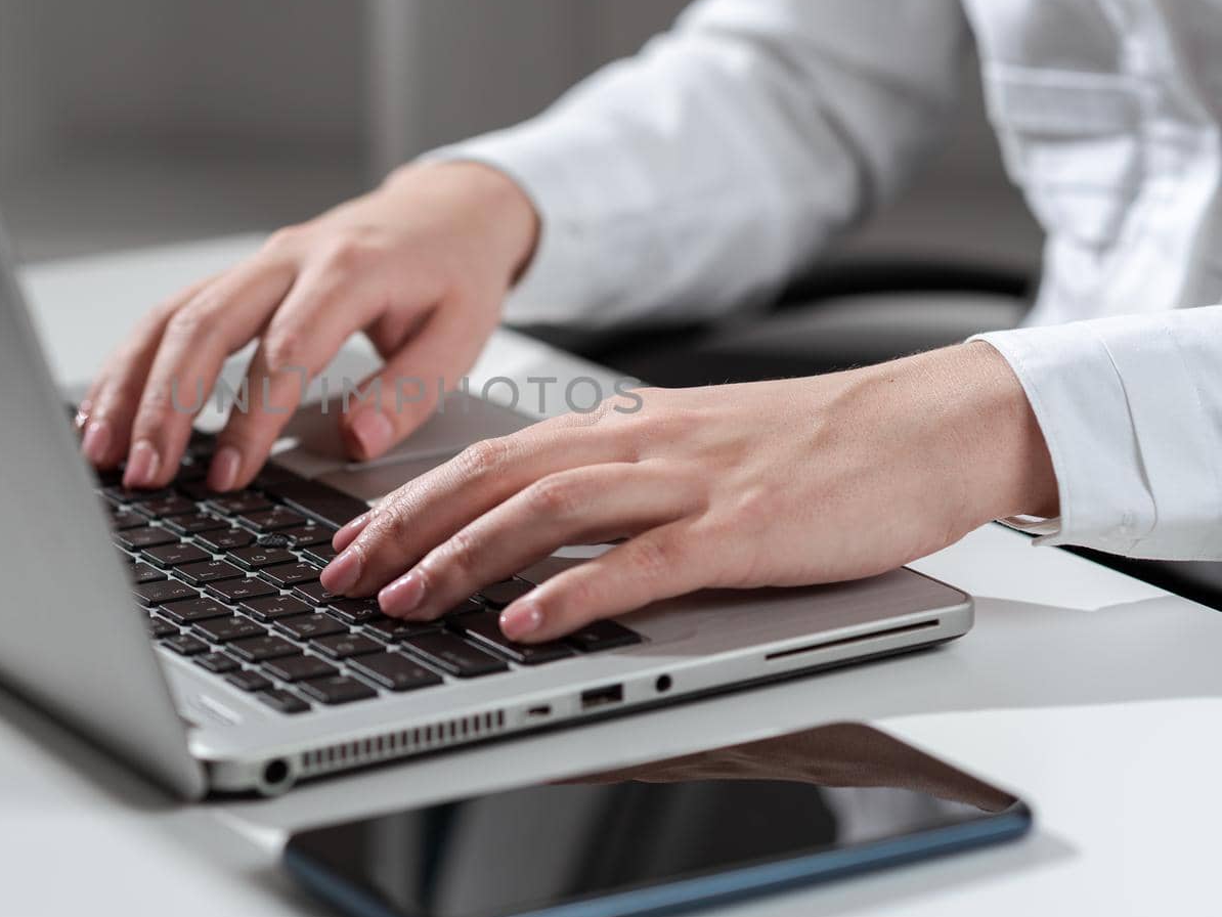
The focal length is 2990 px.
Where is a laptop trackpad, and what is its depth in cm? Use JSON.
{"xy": [402, 459], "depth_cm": 85.7}
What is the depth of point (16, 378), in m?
0.606
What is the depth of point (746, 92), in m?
1.175
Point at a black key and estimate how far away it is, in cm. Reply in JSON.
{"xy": [506, 646], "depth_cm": 68.2}
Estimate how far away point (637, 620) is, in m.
0.703
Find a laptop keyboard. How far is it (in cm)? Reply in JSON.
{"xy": [280, 605], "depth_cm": 71.3}
